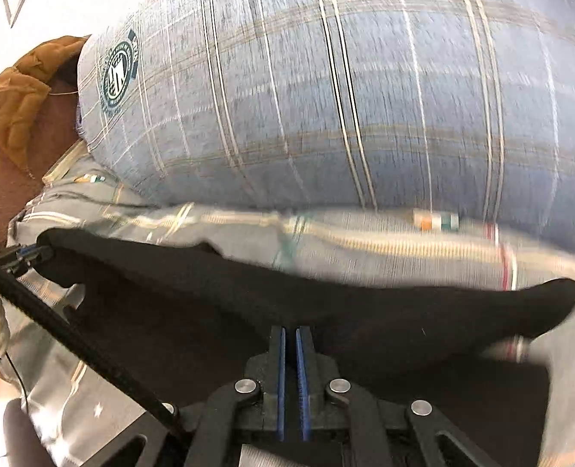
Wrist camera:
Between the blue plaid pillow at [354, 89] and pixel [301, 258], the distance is 7.5 inches.
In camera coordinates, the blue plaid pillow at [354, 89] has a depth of 9.6 inches.
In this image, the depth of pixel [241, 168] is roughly 13.8 inches.
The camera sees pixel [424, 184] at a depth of 10.4 inches.
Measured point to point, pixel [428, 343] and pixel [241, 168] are 12.2 inches apart.
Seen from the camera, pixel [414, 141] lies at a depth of 9.5 inches.
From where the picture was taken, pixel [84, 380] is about 8.7 inches away.
